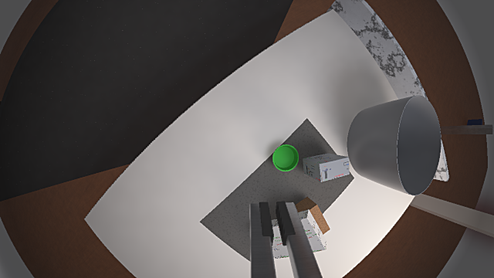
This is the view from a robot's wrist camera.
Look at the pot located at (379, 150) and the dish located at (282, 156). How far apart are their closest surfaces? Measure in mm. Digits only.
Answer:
143
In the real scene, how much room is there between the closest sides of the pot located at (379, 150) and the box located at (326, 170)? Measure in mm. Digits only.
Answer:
55
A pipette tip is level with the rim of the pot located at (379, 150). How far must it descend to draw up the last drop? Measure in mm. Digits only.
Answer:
166
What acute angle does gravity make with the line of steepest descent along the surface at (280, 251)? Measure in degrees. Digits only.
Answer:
58
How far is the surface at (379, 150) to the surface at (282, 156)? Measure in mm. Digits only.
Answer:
209
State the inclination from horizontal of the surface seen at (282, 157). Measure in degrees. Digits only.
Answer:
0
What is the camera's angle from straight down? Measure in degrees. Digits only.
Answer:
4
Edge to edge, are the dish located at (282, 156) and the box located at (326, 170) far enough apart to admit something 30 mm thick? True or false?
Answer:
False
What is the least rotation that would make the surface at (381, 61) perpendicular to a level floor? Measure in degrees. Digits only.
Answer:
1
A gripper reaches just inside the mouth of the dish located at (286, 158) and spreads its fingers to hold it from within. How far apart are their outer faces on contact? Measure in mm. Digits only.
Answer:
54
